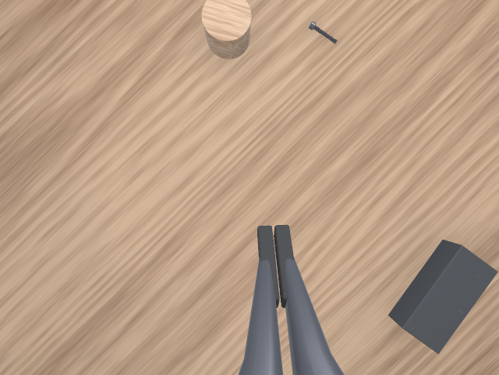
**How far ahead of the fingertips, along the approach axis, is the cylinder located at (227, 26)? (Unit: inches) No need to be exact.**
7 inches

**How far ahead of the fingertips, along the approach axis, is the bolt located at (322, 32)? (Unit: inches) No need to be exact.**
8 inches

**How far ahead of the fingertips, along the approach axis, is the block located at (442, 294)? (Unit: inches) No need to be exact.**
1 inch

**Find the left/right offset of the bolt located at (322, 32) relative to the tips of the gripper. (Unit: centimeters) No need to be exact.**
right: 6 centimeters

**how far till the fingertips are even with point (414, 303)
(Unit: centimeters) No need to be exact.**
2 centimeters

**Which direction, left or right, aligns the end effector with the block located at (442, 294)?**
right

